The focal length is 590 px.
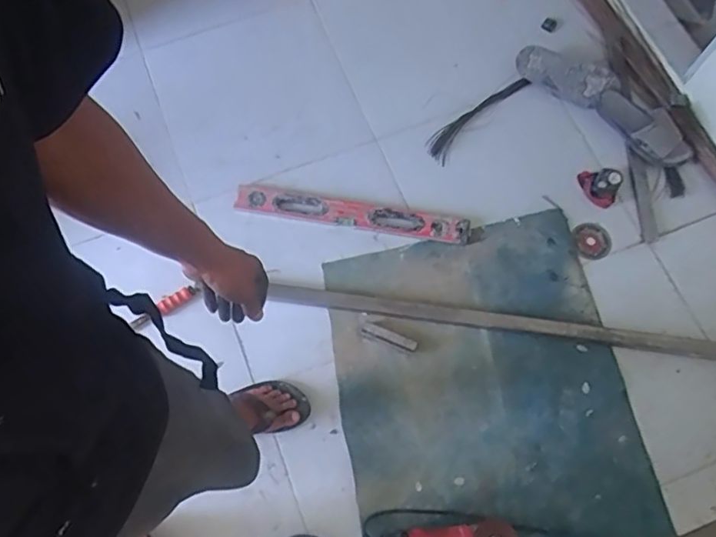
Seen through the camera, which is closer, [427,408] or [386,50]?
[427,408]

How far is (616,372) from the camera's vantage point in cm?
138.1

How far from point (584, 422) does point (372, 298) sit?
1.793 ft

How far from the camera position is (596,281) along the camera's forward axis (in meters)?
1.55

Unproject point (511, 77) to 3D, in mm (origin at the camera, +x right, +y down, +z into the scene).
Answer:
(396, -497, 1564)

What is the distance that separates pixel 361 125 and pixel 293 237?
1.207 ft

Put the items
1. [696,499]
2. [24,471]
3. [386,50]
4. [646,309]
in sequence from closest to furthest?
[24,471] < [696,499] < [646,309] < [386,50]

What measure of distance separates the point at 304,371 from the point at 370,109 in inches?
28.33

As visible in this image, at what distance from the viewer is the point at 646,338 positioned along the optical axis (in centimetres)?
137.7

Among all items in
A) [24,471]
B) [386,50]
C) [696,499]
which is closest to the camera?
[24,471]

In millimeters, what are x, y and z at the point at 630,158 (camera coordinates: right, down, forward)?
(678, -274, 1521)

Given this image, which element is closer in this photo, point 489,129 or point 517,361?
point 517,361

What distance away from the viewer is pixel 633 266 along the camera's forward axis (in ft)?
4.97

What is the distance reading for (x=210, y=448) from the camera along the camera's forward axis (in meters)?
0.70

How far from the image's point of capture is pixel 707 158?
1.51 meters

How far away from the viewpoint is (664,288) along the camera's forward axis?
1.48m

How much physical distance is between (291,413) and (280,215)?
0.48m

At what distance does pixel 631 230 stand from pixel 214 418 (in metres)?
1.20

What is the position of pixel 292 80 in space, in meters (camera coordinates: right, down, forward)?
(-0.189, -0.541, 1.699)

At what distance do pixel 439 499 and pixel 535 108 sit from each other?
991 mm

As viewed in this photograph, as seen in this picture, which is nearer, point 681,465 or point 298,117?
point 681,465

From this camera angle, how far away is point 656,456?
4.362 feet

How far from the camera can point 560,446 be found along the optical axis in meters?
1.34
